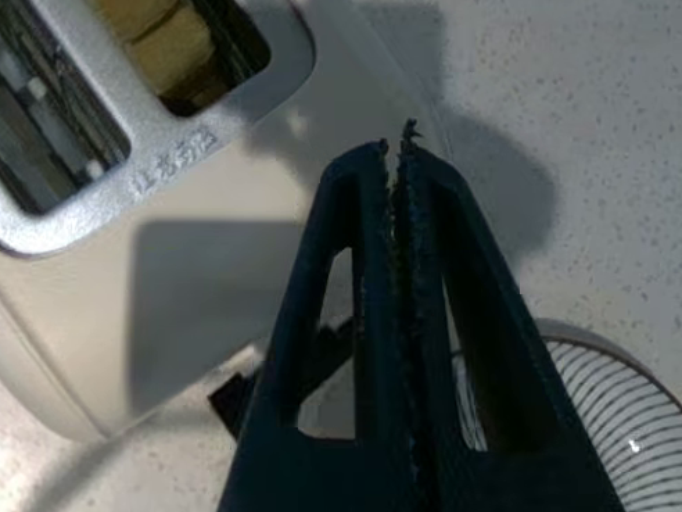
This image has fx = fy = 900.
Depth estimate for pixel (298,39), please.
0.220 m.
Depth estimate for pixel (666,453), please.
0.391 m.
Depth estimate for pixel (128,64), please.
0.212 m.
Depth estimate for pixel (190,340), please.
0.212 m.
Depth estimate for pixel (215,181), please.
0.212 m.
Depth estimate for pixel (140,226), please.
0.207 m.
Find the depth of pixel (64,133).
0.209 m.
